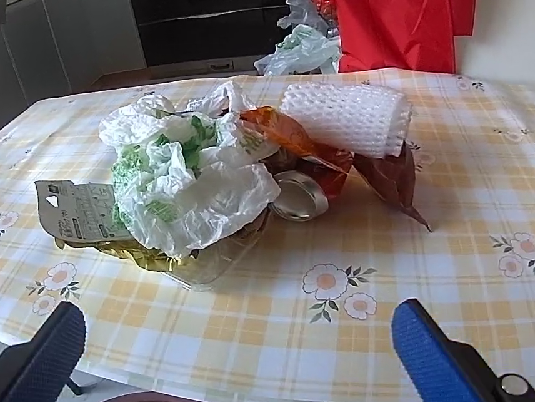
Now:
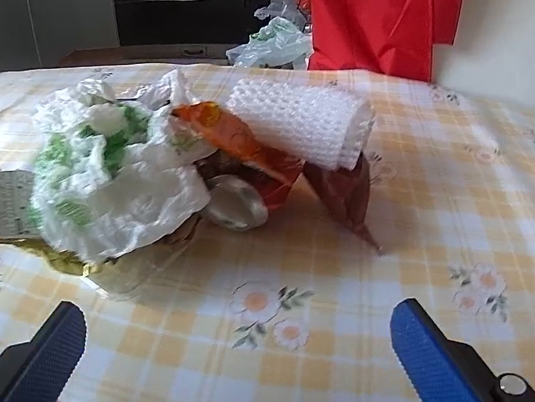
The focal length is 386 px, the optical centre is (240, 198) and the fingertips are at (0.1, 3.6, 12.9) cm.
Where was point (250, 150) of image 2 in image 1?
[307, 147]
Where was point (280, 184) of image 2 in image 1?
[337, 174]
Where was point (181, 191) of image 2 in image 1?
[257, 185]
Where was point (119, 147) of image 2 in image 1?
[194, 151]
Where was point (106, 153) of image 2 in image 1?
[185, 157]
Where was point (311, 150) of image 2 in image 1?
[360, 143]
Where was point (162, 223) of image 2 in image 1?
[243, 214]
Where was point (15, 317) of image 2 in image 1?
[100, 319]
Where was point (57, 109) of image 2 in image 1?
[126, 123]
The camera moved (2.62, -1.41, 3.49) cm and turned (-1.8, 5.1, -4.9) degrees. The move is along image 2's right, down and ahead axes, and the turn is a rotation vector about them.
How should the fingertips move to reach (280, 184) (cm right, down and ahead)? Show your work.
Match in image 1: (337, 174)
Lens distortion: too large to triangulate
Depth by eye ≈ 31.7 cm
Right of the camera = (x - centre x) * depth / focal length = (280 - 240) * 31.7 / 386 = 3.3 cm
Down from the camera = (y - centre y) * depth / focal length = (184 - 198) * 31.7 / 386 = -1.1 cm
Offset = (right, down, depth) - fingertips = (3.3, -1.1, 31.7) - (0.1, 3.6, 12.9) = (3.2, -4.7, 18.8) cm
Between the fingers? no
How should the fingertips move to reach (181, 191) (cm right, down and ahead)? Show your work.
Match in image 1: (257, 185)
Lens distortion: small
Without the rotation = (257, 185) rotated by (1.8, -5.1, 4.9) degrees = (224, 173)
Disparity in x = 224 - 181 = 43 px
Pixels from centre = 224 - 240 = -16 px
Depth = (focal length * move right - pixels from centre * move ahead) / disparity = (386 * 2.62 - (-16) * 3.49) / 43 = (1011.32 - (-55.84)) / 43 = 1067.16 / 43 = 24.8 cm
Right of the camera = (x - centre x) * depth / focal length = (181 - 240) * 24.8 / 386 = -3.8 cm
Down from the camera = (y - centre y) * depth / focal length = (191 - 198) * 24.8 / 386 = -0.4 cm
Offset = (right, down, depth) - fingertips = (-3.8, -0.4, 24.8) - (0.1, 3.6, 12.9) = (-3.9, -4.0, 11.9) cm
Between the fingers? no
